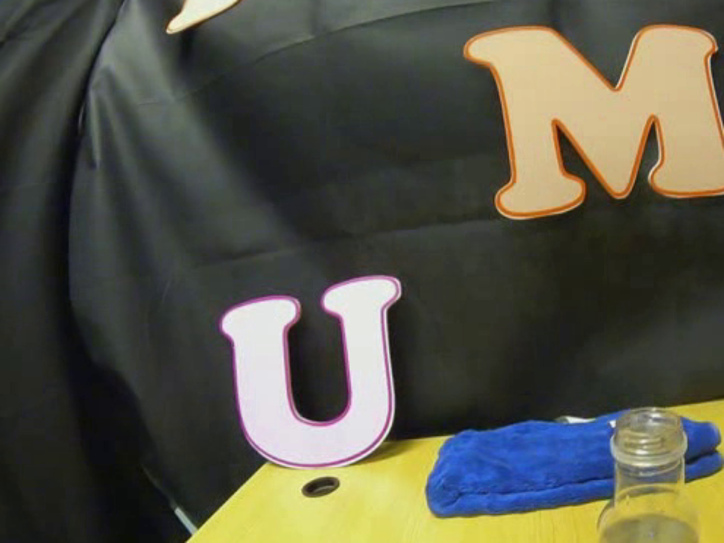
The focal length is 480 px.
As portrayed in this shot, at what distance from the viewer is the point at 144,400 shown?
2.542 feet

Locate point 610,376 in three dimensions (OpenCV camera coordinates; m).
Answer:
(0.338, 0.159, 0.559)

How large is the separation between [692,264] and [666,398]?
8.96 inches

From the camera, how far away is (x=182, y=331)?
741mm

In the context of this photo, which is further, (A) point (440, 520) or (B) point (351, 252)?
(B) point (351, 252)

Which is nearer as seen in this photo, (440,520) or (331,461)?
(440,520)

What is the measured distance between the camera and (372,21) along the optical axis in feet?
2.04

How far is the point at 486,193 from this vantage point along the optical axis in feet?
1.92

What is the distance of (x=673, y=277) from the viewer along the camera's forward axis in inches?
20.36

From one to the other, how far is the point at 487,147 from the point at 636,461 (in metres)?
0.51

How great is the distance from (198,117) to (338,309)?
447 mm

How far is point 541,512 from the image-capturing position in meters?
0.37

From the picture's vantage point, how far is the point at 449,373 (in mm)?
627

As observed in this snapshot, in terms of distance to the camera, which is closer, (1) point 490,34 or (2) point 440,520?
(2) point 440,520

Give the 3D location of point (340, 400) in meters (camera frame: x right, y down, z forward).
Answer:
(-0.038, 0.213, 0.676)

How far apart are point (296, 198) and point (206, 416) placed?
42.5 cm

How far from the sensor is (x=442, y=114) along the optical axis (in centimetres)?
59.3

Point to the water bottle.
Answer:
(645,527)
